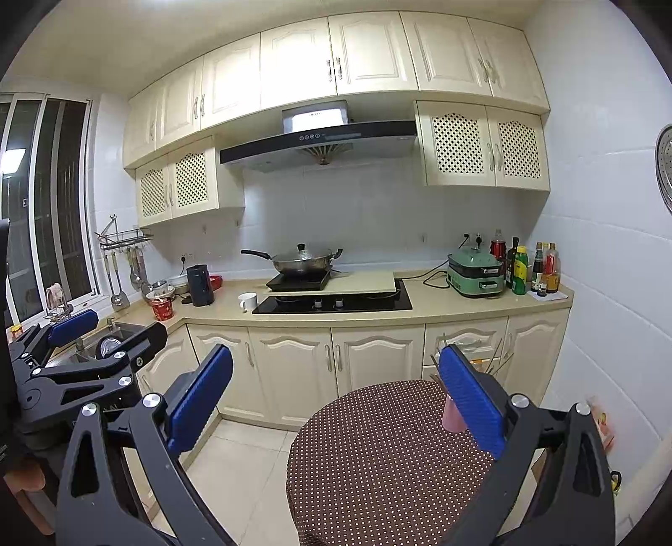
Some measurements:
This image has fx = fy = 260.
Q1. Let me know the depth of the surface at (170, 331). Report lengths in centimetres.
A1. 108.3 cm.

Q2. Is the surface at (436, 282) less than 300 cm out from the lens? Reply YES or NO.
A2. YES.

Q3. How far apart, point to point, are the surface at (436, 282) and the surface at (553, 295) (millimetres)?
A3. 689 mm.

